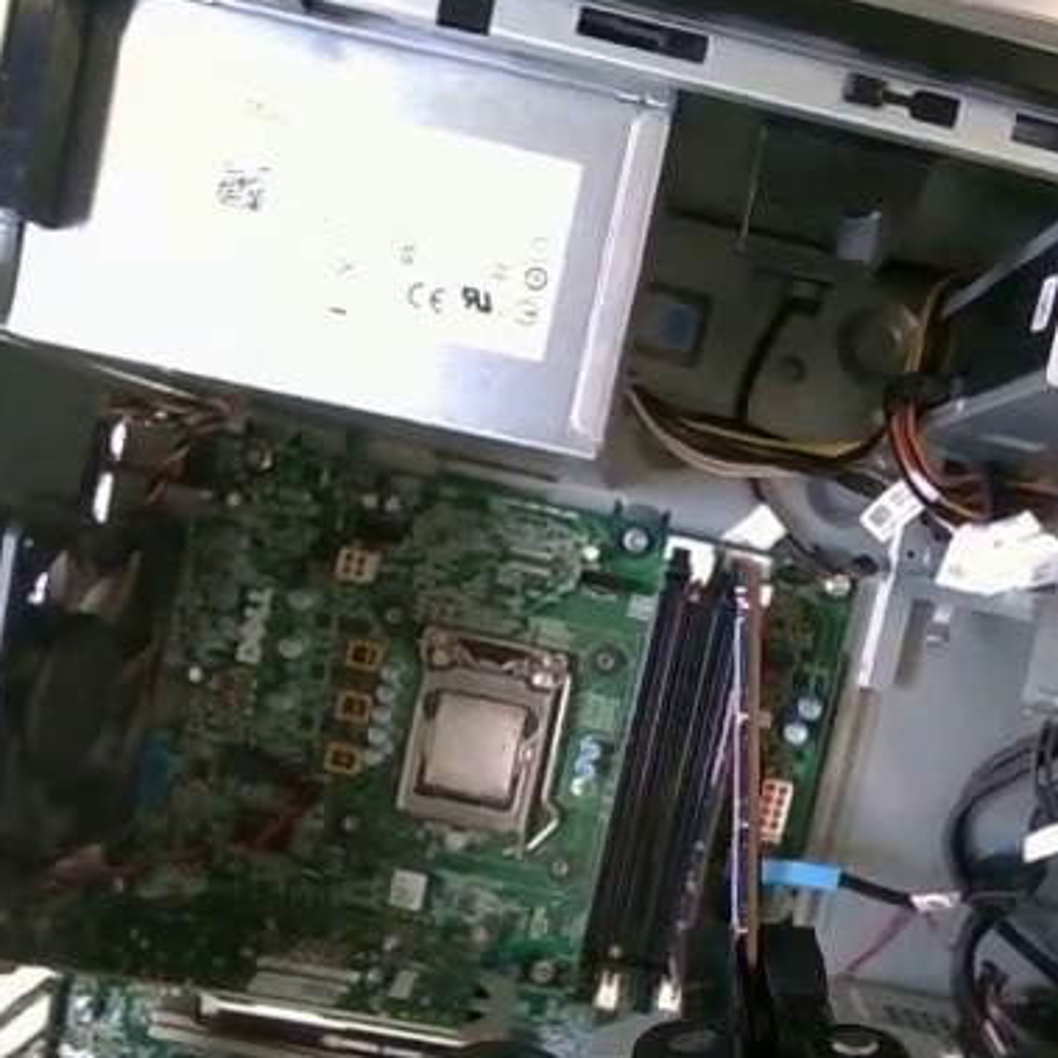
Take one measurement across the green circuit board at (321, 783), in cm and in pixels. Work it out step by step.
True size ~ 17.4 cm
Endpoints: (279, 999), (383, 468)
Size in pixels = sqrt((383 - 279)**2 + (999 - 468)**2) = 541 px
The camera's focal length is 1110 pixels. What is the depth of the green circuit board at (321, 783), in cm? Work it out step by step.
Distance = focal length * true size / size in pixels = 1110 * 17.4 / 541 = 35.7 cm
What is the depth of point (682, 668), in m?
0.381
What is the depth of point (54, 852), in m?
0.291
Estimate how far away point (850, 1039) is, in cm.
12.3
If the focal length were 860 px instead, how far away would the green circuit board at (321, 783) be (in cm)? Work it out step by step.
Distance = focal length * true size / size in pixels = 860 * 17.4 / 541 = 27.7 cm
